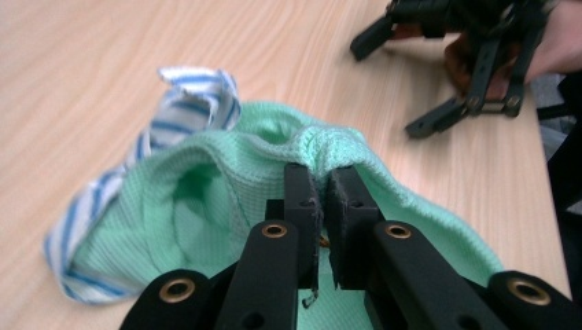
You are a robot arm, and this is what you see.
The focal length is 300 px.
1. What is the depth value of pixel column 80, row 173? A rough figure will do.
Maybe 18 cm.
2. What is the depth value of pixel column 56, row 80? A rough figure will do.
Maybe 21 cm.
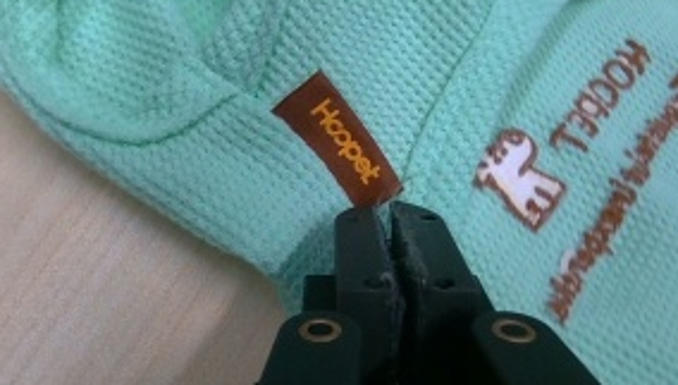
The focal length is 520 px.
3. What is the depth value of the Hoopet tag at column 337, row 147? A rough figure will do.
Maybe 10 cm.
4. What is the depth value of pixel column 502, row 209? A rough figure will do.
Maybe 10 cm.
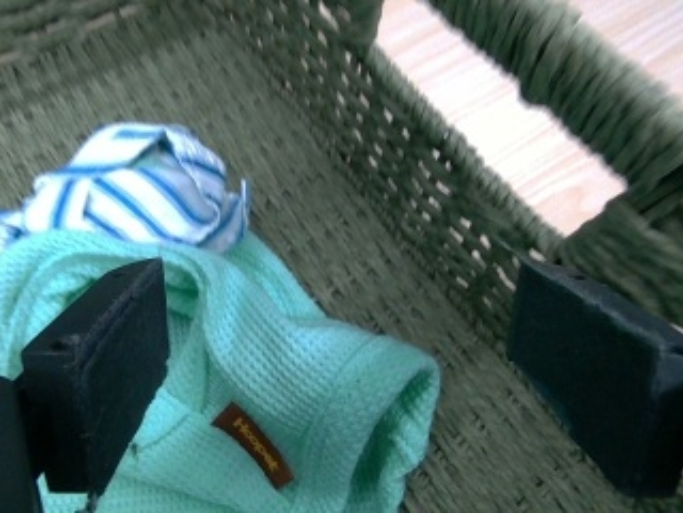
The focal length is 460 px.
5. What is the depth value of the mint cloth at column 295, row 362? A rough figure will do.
Maybe 13 cm.
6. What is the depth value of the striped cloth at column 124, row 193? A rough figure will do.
Maybe 16 cm.
